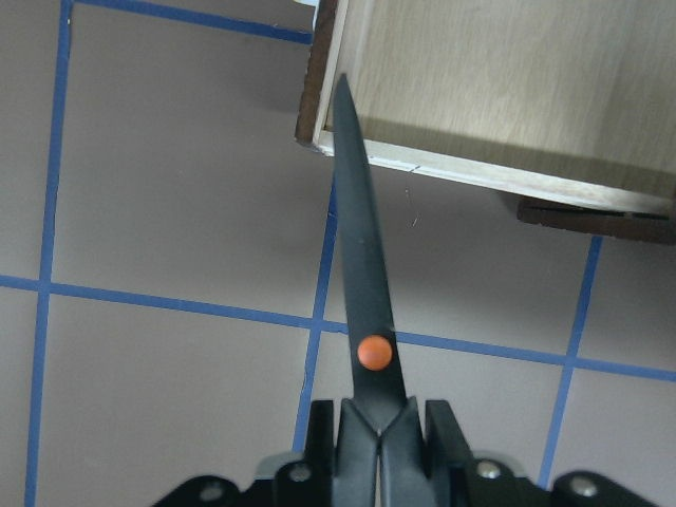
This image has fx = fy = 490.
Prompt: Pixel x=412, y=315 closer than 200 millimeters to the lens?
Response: No

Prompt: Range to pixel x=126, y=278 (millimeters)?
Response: 428 millimeters

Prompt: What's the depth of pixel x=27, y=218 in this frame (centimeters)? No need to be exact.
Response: 42 centimeters

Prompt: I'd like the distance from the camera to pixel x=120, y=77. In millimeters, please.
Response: 405 millimeters

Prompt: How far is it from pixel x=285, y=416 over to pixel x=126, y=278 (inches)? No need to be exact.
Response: 7 inches

